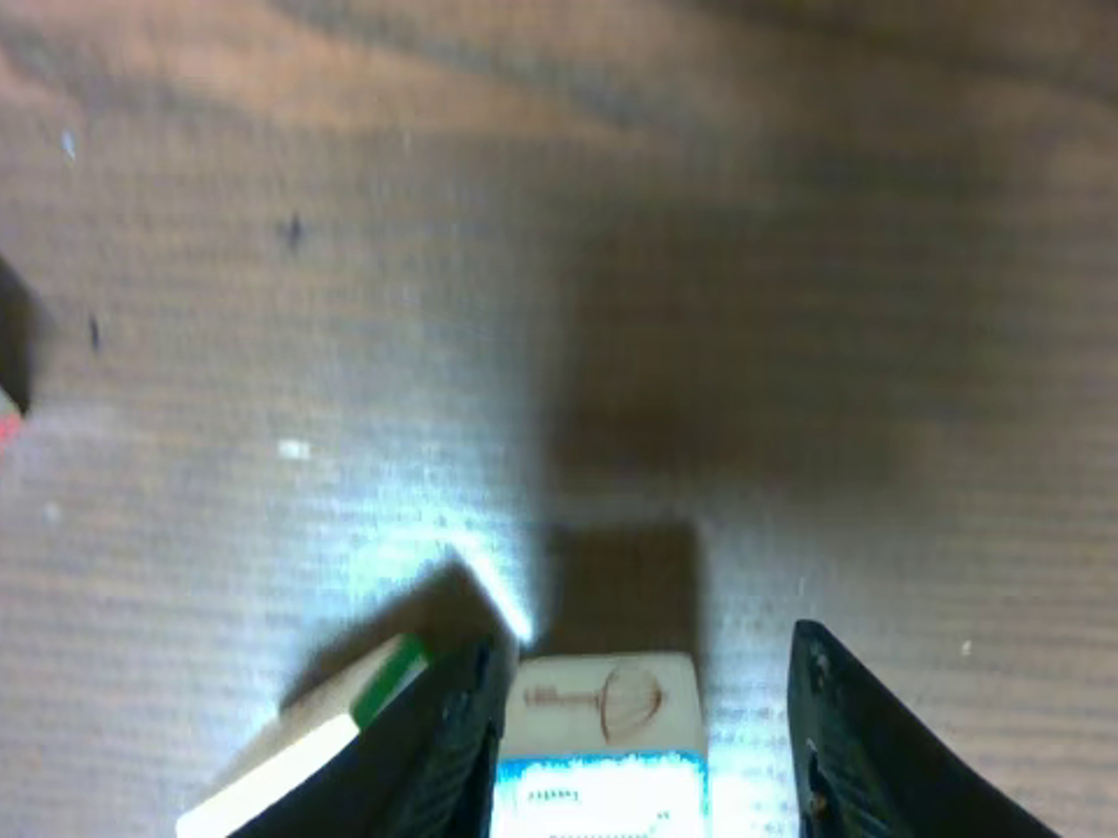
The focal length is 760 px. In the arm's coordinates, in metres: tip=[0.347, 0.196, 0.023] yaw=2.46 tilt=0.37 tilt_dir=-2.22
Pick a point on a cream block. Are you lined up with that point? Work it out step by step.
Cream block: at (604, 739)
Spot straight below the gripper: (633, 611)
Gap right in the image ≈ -0.004 m
Gap up in the image ≈ -0.009 m
Image right, in the arm's axes = (cos(yaw), sin(yaw)) = (cos(2.46), sin(2.46)) = (-0.777, 0.630)
Image up, in the arm's axes = (-sin(yaw), cos(yaw)) = (-0.630, -0.777)
Move = gap right × image right + gap up × image up = -0.004 × (-0.777, 0.630) + (-0.009) × (-0.630, -0.777) = (0.009, 0.004) m
Target = tip + move = (0.347, 0.196) + (0.009, 0.004) = (0.356, 0.200) m
Length of the move = √(0.009² + 0.004²) = 0.010 m
Lined up (within 0.02 m)? 0.010 < 0.02, so yes
